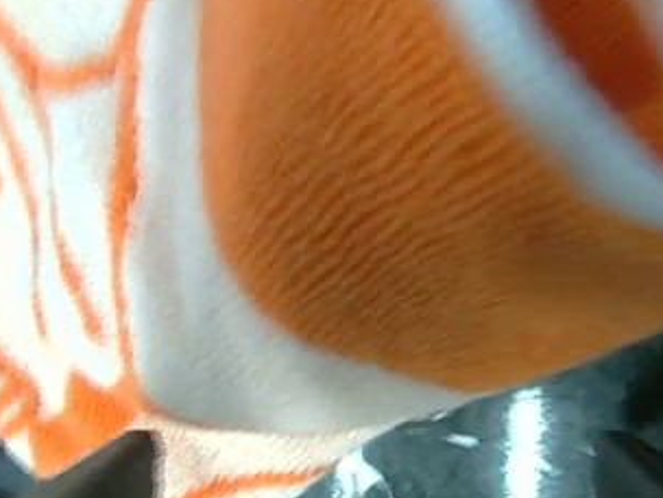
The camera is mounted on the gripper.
Judging by depth only, is the spot at (541, 217) nearer to the viewer than the spot at (321, 418)?
Answer:
yep
Judging by depth only, is the spot at (22, 374) nearer to the viewer than the spot at (280, 202)?
Answer:
nope
Judging by depth only, is the spot at (64, 140) nearer to the viewer than the spot at (343, 291)?
Answer:
nope
In this picture, how far from the camera is the spot at (428, 171)? (in mm)
Answer:
85
What is the Euclidean distance between the spot at (280, 202) and the spot at (64, 140)? (in mm)
Answer:
69
